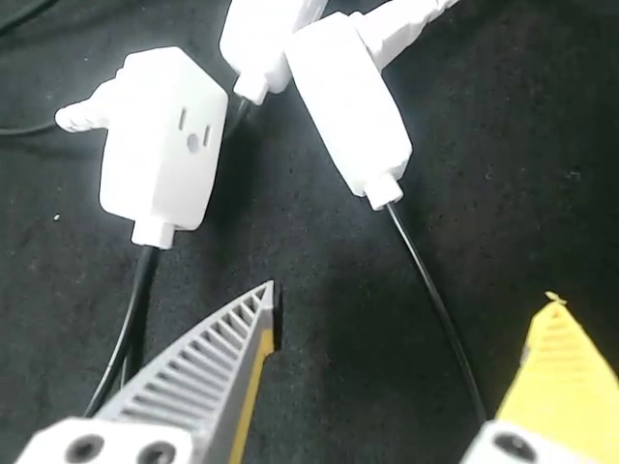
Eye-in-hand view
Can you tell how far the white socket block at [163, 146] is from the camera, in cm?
12.4 cm

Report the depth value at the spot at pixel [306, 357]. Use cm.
14.3 cm

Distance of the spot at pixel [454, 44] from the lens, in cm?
14.7 cm

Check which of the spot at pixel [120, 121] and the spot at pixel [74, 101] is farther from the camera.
the spot at pixel [74, 101]

